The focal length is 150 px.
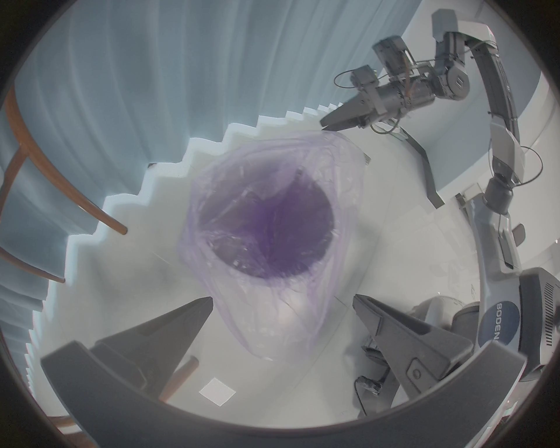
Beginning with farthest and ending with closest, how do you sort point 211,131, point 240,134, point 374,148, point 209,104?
point 374,148 → point 240,134 → point 211,131 → point 209,104

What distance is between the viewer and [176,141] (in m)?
0.383

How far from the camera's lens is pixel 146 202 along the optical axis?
0.398 m

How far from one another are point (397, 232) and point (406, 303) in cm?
31.6

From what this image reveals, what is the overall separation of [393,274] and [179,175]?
88.1 centimetres

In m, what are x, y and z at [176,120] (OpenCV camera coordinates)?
(-0.313, -0.318, 0.346)

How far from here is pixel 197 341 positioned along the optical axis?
0.958ft

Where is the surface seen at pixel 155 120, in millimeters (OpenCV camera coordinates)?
(-347, -292, 292)

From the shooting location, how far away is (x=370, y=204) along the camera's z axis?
62.1 centimetres

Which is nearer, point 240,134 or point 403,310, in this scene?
point 403,310

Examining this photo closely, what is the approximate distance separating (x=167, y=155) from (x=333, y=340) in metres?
0.770

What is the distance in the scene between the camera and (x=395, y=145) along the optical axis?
1.179 metres

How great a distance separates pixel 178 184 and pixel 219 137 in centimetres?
24.5

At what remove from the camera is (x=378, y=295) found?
43.4 centimetres

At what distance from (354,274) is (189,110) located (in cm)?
78.6

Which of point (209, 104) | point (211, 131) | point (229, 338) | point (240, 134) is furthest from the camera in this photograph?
point (240, 134)

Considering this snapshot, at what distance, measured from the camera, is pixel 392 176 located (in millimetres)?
826

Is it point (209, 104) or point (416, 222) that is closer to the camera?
point (209, 104)

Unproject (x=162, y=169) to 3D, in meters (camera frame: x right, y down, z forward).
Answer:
(-0.443, -0.206, 0.460)

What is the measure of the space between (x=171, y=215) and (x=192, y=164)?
0.223 meters

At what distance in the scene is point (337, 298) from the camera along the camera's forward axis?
0.403 m

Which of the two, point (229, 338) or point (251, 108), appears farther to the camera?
point (251, 108)

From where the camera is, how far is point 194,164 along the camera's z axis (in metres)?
0.502
